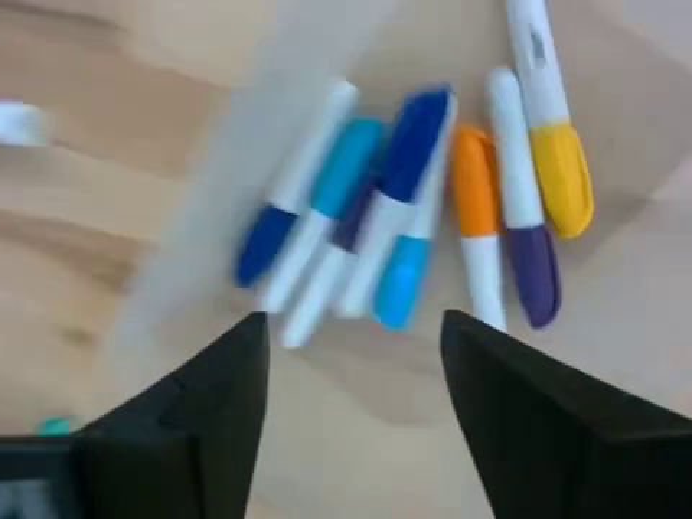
Q1. How far back from the lens is the purple cap at pixel <532, 257>?
(1) 6.3 in
(2) 9.3 in
A1. 1

Q2. How far should the hand move laterally to line up with the purple cap at pixel <532, 257>?
(1) left: 2.4 in
(2) right: 2.4 in
A2. 2

